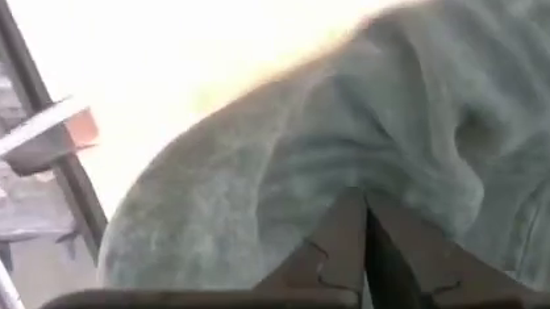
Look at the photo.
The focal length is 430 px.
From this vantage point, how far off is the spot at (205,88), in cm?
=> 23.1 cm.
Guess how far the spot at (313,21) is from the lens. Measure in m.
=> 0.213 m.
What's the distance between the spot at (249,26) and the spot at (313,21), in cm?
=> 3.4 cm.
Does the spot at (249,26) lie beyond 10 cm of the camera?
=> Yes.
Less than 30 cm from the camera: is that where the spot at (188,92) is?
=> Yes.
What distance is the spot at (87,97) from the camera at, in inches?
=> 9.7 in.
